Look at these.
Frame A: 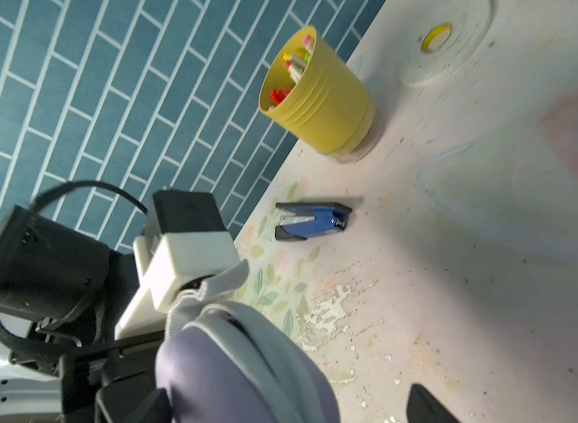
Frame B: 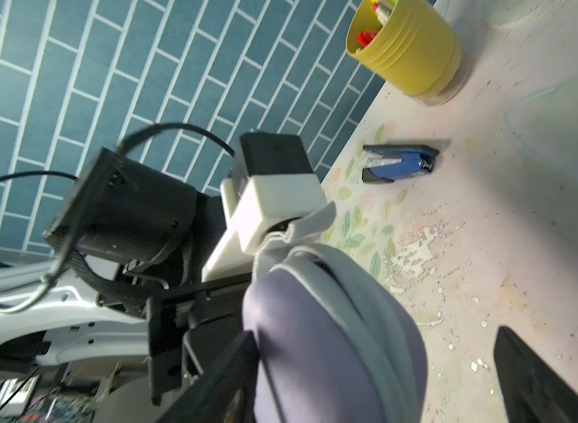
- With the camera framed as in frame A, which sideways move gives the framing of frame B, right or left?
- left
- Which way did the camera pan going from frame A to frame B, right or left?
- left
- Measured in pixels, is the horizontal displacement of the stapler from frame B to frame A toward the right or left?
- left
